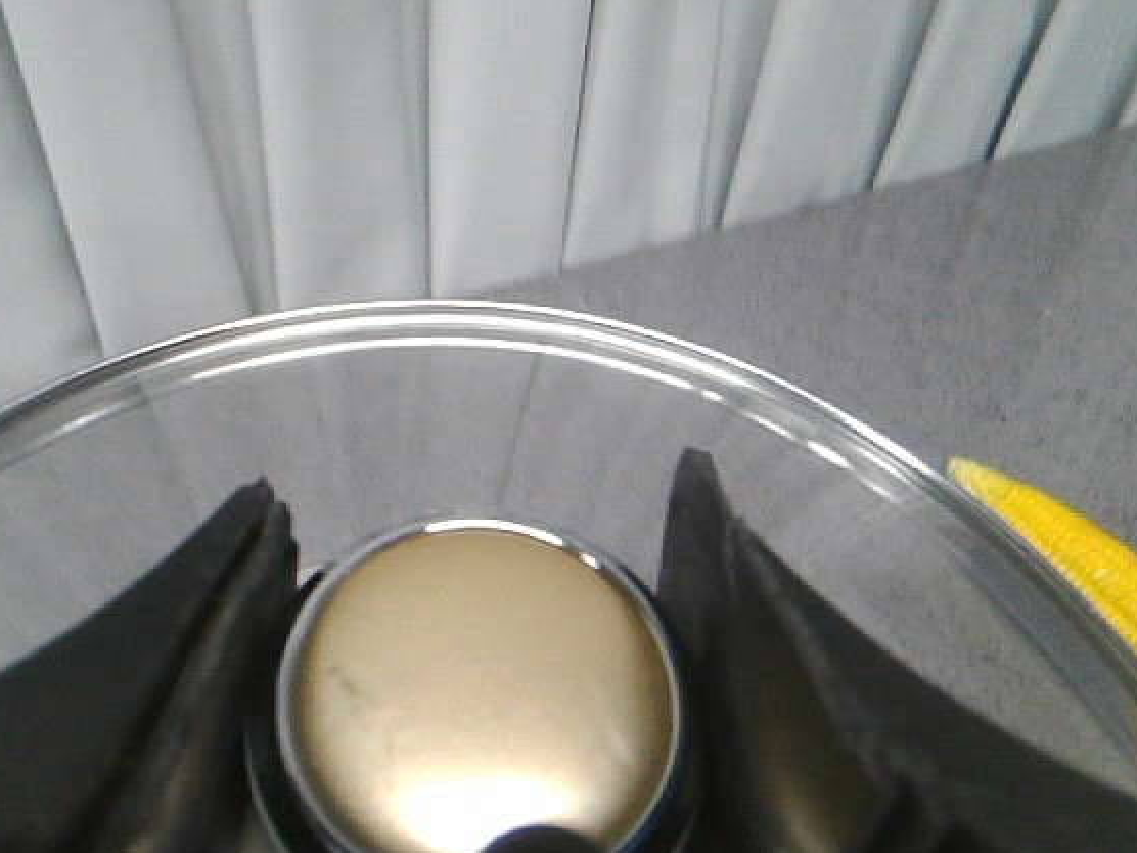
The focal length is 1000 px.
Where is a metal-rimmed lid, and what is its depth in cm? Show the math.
Location: (481, 680)
Endpoints: (279, 722), (674, 666)
Size in the image = sqrt((674 - 279)^2 + (722 - 666)^2) = 399 px
Physical size ≈ 3.8 cm
Distance from the camera = focal length * physical size / size in the image = 1000 * 3.8 / 399 = 9.5 cm
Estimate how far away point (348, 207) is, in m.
0.551
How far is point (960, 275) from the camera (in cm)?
65.9
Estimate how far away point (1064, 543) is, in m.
0.428
